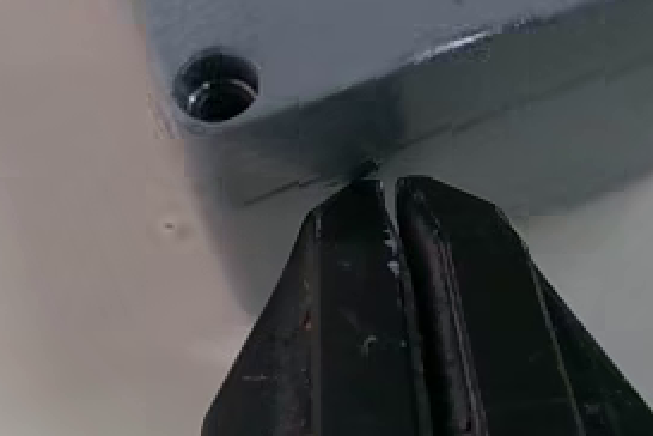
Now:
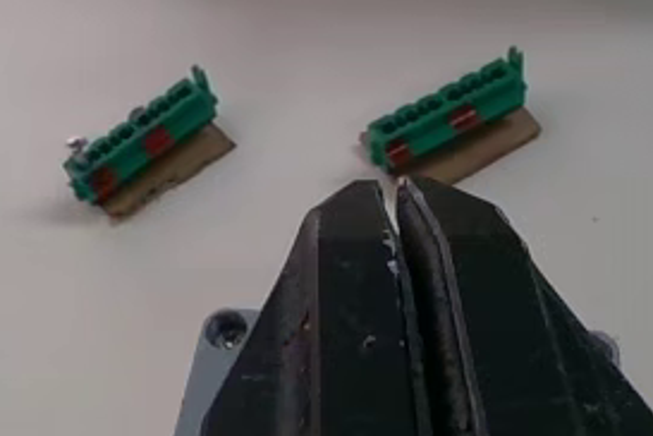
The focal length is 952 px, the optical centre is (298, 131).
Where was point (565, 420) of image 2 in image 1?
on the gripper
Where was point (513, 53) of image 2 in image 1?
out of view
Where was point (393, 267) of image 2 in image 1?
on the gripper
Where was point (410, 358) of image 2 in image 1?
on the gripper
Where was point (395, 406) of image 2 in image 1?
on the gripper
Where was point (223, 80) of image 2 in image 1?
out of view
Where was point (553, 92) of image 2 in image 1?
out of view
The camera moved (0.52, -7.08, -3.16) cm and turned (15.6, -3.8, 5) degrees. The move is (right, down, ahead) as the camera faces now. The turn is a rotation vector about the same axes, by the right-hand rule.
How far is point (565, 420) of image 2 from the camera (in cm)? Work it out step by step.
Same point in image 1: it moves with the camera, so can't triangulate
Estimated depth ≈ 6.2 cm
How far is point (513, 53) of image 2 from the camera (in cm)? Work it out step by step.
Same point in image 1: out of view, so can't triangulate
Estimated depth ≈ 26.3 cm
